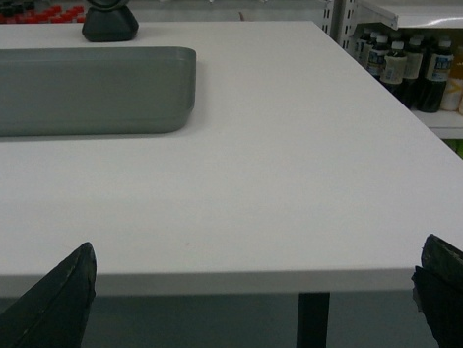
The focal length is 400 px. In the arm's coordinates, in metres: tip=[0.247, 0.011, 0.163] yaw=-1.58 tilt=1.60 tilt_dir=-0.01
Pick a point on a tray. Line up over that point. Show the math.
Tray: at (149, 101)
Spot straight below the gripper: below the picture
Error right in the picture: about -0.096 m
Error up in the picture: about 0.362 m
Picture right, in the arm's axes = (cos(yaw), sin(yaw)) = (cos(-1.58), sin(-1.58)) = (-0.009, -1.000)
Picture up, in the arm's axes = (-sin(yaw), cos(yaw)) = (1.000, -0.009)
Move = error right * picture right + error up * picture up = -0.096 * (-0.009, -1.000) + 0.362 * (1.000, -0.009) = (0.363, 0.093) m
Target = tip + move = (0.247, 0.011) + (0.363, 0.093) = (0.610, 0.104) m
Length of the move = sqrt(0.363^2 + 0.093^2) = 0.375 m
Already lined up (within 0.02 m)? 0.375 >= 0.02, so no
